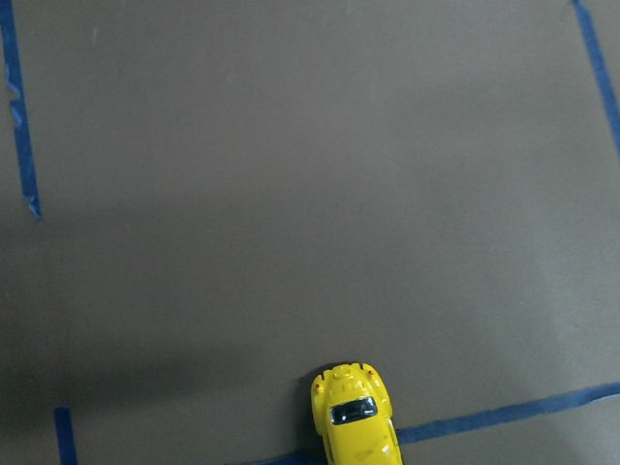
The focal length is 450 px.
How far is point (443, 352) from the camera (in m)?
0.29
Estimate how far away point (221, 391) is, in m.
0.28
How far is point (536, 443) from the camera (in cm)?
28.2
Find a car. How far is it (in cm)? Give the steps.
Pixel: (352, 406)
Edges: (315, 425), (391, 410)
Size in the image = sqrt((391 - 315)^2 + (425 - 410)^2) = 77 px
True size ≈ 4.5 cm
Distance from the camera = focal length * true size / size in the image = 450 * 4.5 / 77 = 26.3 cm
